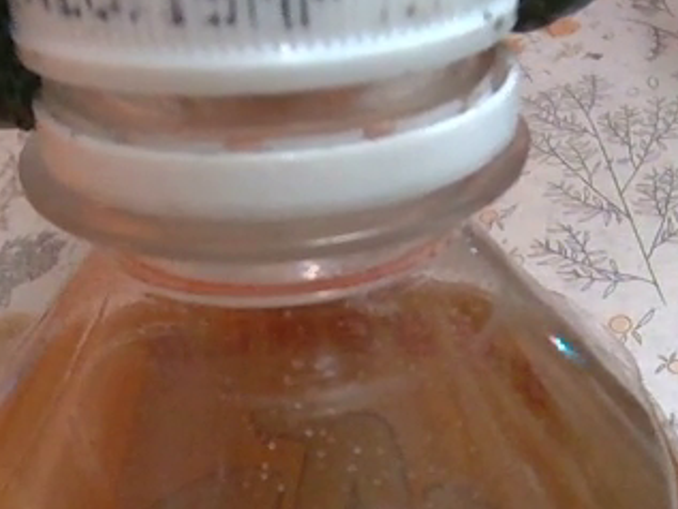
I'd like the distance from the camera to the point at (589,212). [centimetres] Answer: 35.8 cm.
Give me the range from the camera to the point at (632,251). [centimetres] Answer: Approximately 33.4 cm.
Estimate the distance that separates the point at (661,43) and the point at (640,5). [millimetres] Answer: Approximately 46 mm.
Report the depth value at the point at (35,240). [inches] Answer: The depth is 18.6 in.
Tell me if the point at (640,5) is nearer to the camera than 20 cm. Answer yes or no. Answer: no
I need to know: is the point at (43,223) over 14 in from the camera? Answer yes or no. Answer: yes
